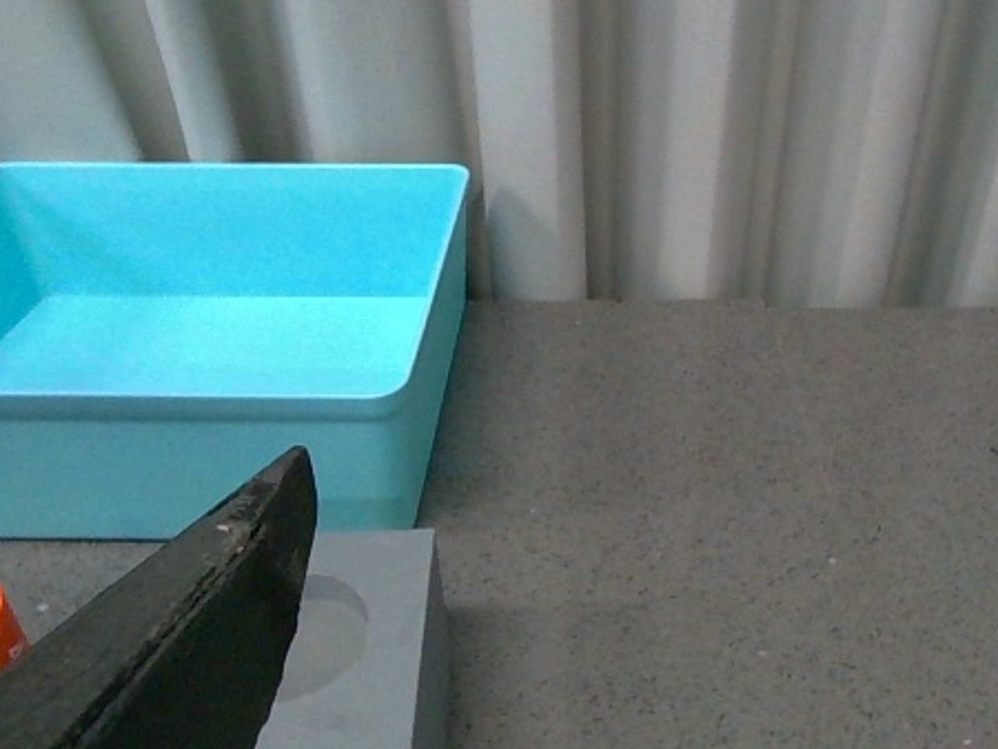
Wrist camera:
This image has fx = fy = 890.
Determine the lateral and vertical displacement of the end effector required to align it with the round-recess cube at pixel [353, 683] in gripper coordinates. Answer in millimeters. left: 83, then down: 185
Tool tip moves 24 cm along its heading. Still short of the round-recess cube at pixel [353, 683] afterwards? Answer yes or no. No
